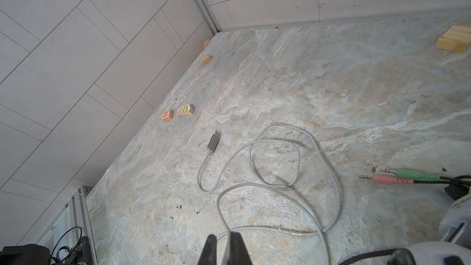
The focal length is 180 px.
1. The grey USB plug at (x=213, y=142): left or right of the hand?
Easy: left.
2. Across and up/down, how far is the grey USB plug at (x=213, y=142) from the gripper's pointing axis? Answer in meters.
Go 0.018 m to the left and 0.084 m down.
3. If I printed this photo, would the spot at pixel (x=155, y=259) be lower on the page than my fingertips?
Yes.
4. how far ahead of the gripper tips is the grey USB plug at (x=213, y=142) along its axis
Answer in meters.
About 0.277 m.
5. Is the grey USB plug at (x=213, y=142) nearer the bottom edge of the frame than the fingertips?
No.
